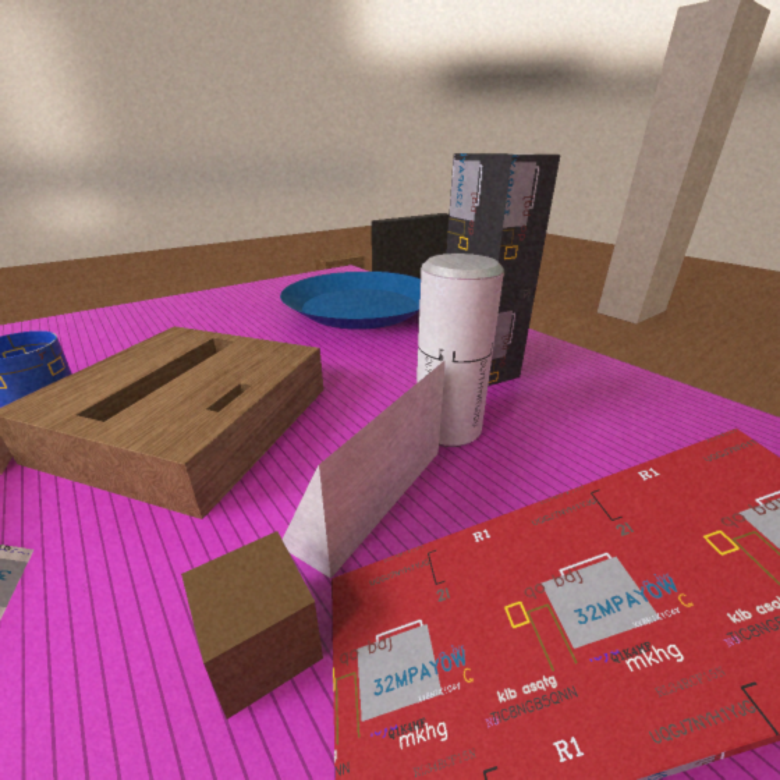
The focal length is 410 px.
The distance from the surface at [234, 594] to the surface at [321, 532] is 49mm.
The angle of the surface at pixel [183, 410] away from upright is 90°.
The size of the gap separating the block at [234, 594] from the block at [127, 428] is 71mm.
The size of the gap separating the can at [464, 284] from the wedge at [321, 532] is 4mm.
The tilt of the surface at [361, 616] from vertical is 69°.
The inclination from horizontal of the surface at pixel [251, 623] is 0°.
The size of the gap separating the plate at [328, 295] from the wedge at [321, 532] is 197mm.
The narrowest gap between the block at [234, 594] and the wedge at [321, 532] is 16mm.
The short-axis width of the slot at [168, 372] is 25mm.
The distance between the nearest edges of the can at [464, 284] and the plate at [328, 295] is 169mm.
